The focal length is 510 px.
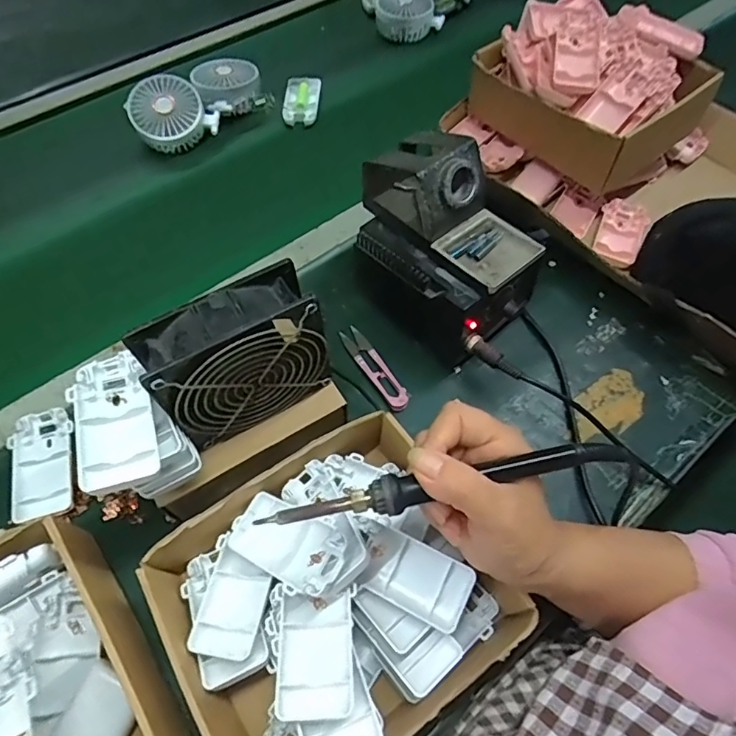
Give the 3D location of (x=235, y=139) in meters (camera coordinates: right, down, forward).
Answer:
(-0.178, -0.307, 0.689)

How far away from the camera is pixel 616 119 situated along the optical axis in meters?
0.545

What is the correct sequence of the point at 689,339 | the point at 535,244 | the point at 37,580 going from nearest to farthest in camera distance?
the point at 37,580, the point at 535,244, the point at 689,339

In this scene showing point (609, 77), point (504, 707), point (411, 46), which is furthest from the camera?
point (411, 46)

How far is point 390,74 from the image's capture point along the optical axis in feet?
2.429

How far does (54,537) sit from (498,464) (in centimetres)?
30.0

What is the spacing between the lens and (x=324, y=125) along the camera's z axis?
69.4 centimetres

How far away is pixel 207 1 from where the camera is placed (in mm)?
1013

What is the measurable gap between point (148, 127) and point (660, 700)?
2.382 ft

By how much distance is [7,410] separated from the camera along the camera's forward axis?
1.547 feet

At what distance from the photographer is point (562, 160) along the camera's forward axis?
57.6 centimetres

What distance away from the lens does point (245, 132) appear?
68.8 centimetres

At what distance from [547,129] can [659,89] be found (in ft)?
0.370

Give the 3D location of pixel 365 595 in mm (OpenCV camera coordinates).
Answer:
(-2, 159, 358)

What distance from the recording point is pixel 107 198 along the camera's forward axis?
692 mm

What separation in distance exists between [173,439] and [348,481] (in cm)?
14.1

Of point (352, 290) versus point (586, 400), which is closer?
point (586, 400)

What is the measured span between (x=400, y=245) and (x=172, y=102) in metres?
0.387

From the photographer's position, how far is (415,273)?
45.3 cm

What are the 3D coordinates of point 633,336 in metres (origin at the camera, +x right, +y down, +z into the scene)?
(0.272, -0.032, 0.524)

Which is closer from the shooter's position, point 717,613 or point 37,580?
point 717,613

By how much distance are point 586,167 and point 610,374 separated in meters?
0.234
